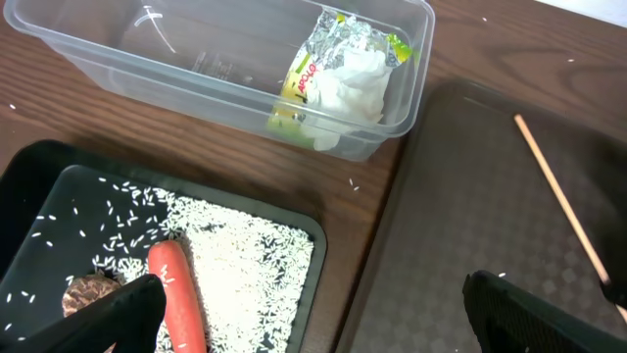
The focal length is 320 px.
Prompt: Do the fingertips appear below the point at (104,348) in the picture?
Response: nope

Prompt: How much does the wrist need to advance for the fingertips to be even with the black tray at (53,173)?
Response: about 190mm

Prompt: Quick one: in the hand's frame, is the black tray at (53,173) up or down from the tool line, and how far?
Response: 52mm down

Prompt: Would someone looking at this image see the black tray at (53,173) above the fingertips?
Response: yep

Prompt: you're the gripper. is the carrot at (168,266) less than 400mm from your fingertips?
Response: yep

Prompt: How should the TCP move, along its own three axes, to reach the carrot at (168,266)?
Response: 118mm left; 105mm down; 127mm forward

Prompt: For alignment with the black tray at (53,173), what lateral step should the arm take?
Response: 241mm left

